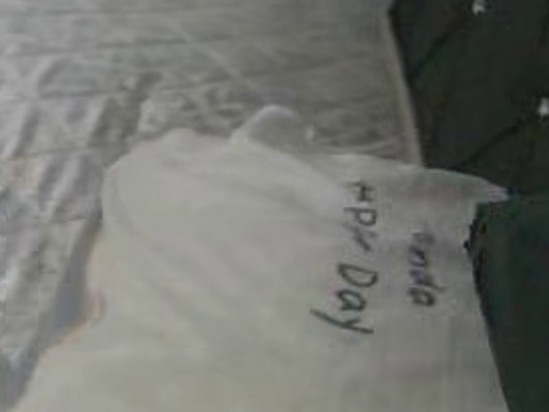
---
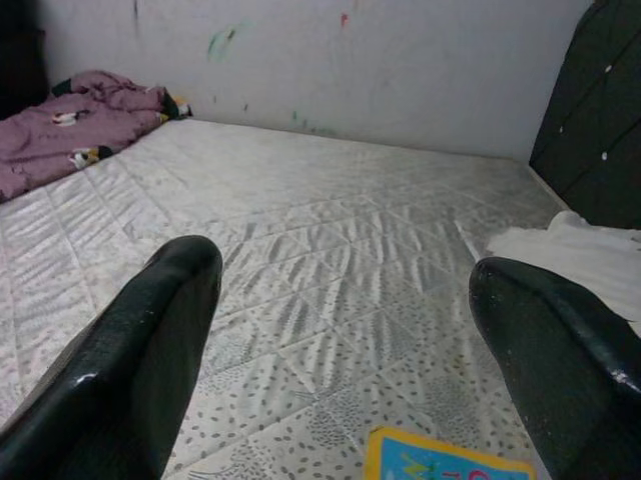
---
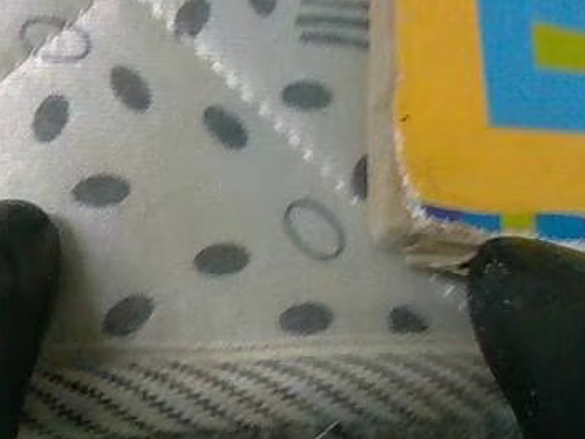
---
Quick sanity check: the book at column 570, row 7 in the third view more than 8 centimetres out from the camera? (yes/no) Yes
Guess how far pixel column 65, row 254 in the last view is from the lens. 10.0 centimetres
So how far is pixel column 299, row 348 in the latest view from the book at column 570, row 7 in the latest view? 7.4 centimetres
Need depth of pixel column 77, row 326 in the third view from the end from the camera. 45.5 centimetres
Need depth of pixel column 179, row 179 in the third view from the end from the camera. 58.0 centimetres
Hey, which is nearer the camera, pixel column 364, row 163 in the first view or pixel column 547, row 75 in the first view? Pixel column 364, row 163 in the first view
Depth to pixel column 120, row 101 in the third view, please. 10.8 centimetres
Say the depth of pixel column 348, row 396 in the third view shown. 9.9 centimetres
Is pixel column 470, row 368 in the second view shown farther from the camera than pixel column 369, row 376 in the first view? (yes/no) Yes
